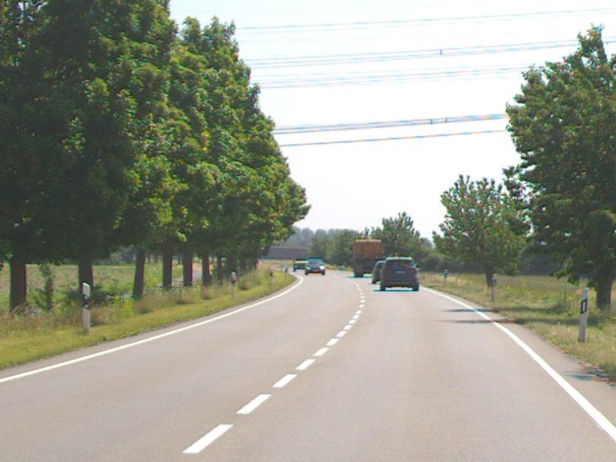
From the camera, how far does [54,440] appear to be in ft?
79.8

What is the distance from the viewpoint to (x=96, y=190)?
6643 cm

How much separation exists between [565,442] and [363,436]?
1.69m

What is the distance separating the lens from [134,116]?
217ft

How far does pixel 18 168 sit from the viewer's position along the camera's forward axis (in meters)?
65.6

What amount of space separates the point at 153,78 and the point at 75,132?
2.30m

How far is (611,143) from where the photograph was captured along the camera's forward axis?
74720 mm

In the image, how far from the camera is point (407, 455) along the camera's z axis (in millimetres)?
22244

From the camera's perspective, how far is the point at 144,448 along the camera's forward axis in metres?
22.8

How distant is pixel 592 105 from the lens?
7513cm

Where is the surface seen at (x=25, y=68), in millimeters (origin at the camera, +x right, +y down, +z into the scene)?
(-6518, -3733, 68188)

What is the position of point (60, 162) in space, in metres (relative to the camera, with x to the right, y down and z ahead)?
(-5.69, -1.58, 67.87)

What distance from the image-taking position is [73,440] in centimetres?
2422

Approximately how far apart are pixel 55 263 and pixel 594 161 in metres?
14.8

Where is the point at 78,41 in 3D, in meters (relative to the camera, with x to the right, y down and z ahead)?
(-5.22, -4.30, 67.05)

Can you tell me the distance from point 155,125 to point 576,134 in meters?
12.8
